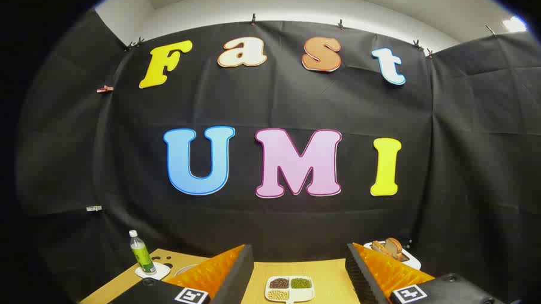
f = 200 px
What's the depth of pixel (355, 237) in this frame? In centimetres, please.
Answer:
about 78.2 centimetres
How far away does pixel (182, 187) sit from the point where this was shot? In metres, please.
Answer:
about 0.800 metres
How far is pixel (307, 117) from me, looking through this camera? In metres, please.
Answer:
about 0.814 metres
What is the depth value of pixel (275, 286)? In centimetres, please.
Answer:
about 49.6 centimetres
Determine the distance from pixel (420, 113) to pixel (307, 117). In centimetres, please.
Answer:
about 65.6 centimetres
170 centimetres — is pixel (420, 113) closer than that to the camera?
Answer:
yes
